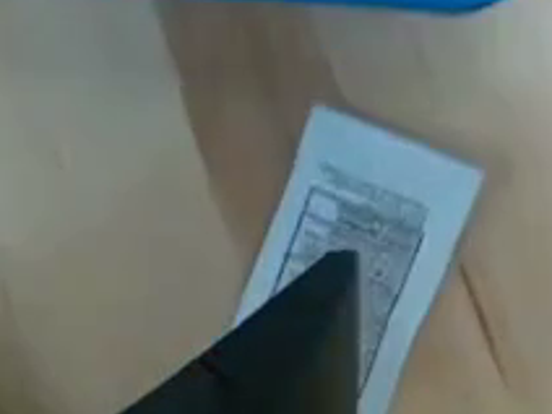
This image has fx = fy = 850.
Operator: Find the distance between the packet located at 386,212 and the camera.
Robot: Maybe 149 millimeters.
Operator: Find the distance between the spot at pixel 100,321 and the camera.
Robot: Maybe 164 millimeters.
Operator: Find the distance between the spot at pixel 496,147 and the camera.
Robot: Maybe 144 millimeters.
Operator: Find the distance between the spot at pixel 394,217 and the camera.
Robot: Maybe 149 millimeters.
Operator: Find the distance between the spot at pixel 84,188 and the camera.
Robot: Maybe 163 millimeters.
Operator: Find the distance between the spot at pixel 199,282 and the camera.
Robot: Maybe 159 millimeters.
